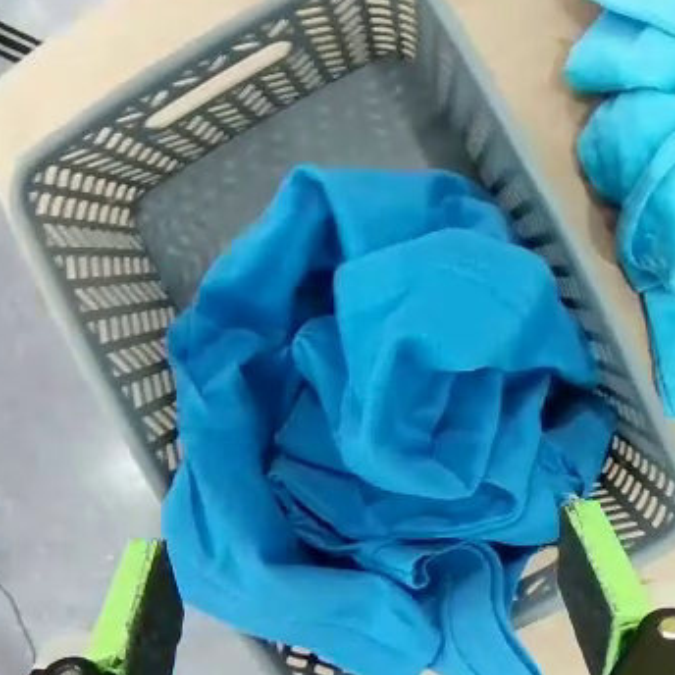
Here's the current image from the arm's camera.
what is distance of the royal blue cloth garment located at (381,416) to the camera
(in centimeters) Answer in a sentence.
Measured from the camera, the royal blue cloth garment located at (381,416) is 26.2 centimeters away.

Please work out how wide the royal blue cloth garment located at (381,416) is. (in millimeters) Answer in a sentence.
To fit around the royal blue cloth garment located at (381,416), the fingers should spread 220 millimeters.

